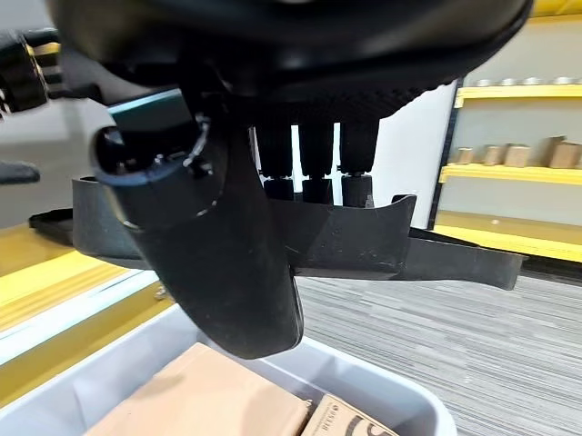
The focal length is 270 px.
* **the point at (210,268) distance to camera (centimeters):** 8
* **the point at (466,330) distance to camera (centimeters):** 106
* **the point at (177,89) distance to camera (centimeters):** 6
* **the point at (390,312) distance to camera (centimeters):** 116
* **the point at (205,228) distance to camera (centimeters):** 7
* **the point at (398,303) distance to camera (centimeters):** 121
